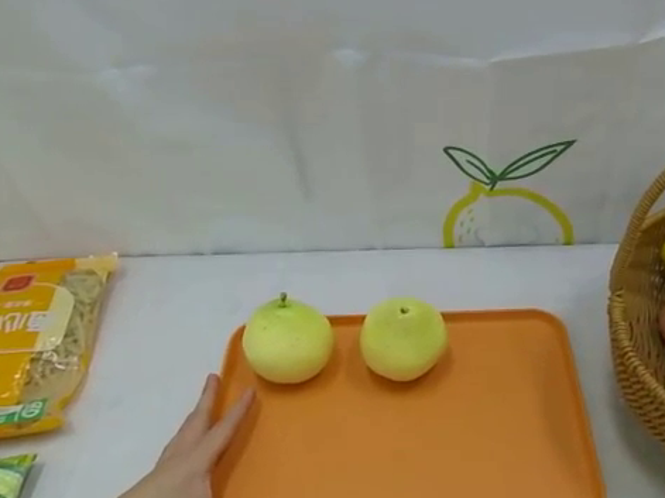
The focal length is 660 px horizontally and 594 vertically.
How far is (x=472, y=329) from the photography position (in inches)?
23.36

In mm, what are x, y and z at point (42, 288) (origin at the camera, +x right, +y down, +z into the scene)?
(-267, 41, 658)

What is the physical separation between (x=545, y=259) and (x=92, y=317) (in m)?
0.433

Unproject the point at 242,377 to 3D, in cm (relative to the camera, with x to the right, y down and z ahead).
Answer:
(-7.4, 12.1, 57.7)

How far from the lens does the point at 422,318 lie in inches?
20.33

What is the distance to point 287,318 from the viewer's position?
1.748ft

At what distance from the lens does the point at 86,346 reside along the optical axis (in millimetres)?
633

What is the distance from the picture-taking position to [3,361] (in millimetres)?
607

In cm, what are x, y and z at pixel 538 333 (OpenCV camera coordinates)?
(18.5, 8.4, 57.4)

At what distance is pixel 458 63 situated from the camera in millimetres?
493

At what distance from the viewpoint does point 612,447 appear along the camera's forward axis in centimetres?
49.2

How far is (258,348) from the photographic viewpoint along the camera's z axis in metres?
0.540

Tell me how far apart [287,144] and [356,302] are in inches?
7.48

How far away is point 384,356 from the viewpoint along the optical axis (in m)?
0.525
